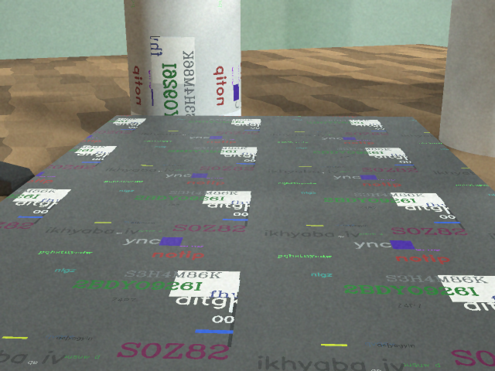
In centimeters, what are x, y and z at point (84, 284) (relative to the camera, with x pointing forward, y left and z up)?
(11.7, 3.2, -1.9)

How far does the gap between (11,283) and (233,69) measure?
7.77 inches

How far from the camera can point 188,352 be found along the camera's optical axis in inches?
3.72

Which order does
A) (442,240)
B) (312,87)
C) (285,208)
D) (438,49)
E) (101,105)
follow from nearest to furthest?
(442,240) < (285,208) < (101,105) < (312,87) < (438,49)

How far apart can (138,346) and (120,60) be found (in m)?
0.63

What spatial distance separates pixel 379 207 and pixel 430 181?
0.03 m

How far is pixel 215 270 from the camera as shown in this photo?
12.2 cm

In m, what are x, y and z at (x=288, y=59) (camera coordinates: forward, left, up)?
(0.685, -0.047, 0.144)

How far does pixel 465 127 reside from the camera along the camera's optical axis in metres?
0.28

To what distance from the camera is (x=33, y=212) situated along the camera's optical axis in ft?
0.51

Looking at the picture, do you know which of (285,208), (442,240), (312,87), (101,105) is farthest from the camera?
(312,87)

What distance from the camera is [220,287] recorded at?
11.5 centimetres

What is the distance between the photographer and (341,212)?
15.5 cm

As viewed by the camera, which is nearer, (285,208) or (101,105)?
(285,208)

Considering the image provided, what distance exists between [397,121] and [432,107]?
14.4 cm

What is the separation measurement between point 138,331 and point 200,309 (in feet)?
0.04

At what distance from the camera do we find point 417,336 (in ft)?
0.32

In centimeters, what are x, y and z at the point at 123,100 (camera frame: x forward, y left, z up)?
(42.4, 8.8, 6.0)

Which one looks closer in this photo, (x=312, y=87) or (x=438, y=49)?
(x=312, y=87)

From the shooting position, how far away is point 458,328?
10.1cm

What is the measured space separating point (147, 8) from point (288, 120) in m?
0.08

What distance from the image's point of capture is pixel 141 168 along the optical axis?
19.5cm

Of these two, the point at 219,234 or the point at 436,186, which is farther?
the point at 436,186
